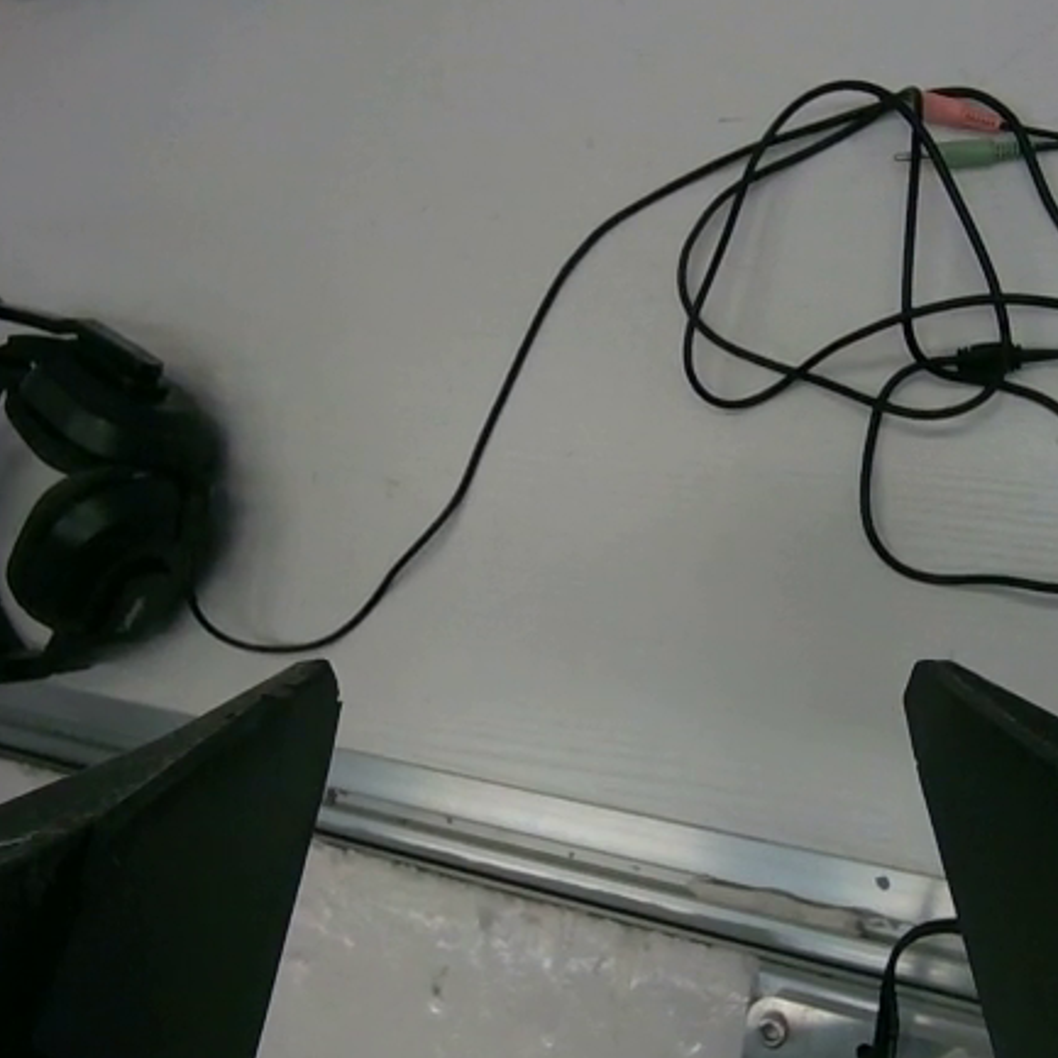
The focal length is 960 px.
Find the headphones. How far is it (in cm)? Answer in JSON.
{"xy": [111, 548], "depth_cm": 40.2}
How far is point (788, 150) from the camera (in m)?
0.367
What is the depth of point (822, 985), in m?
0.315
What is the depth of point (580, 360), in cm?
39.0
